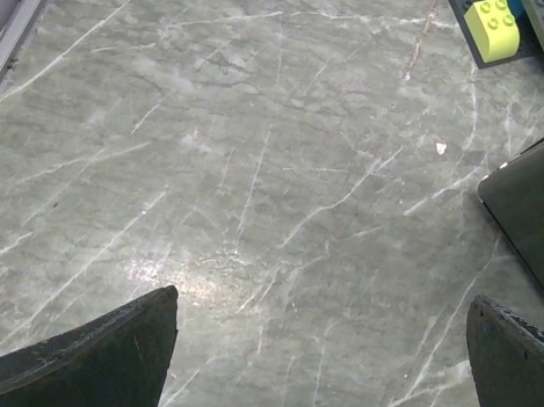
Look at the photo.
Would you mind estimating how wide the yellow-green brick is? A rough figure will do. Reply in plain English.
roughly 36 mm
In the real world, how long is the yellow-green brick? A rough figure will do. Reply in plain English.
I'd put the yellow-green brick at 52 mm.
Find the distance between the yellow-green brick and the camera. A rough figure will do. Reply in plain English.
423 mm, roughly.
